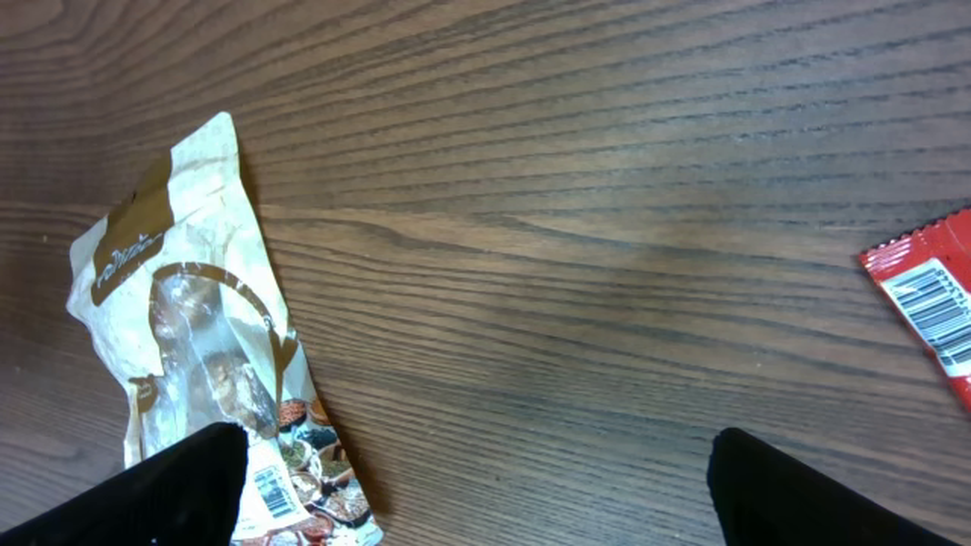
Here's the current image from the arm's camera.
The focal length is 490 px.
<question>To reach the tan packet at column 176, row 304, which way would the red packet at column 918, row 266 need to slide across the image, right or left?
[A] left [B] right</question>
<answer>A</answer>
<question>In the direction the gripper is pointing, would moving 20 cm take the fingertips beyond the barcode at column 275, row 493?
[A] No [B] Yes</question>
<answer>B</answer>
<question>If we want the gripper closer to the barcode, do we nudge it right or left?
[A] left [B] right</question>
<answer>A</answer>
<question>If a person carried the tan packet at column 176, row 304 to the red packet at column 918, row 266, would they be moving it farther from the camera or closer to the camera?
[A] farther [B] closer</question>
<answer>B</answer>
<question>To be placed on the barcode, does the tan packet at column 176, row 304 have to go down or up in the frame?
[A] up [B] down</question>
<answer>B</answer>
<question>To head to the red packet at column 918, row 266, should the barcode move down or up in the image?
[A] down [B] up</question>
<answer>B</answer>
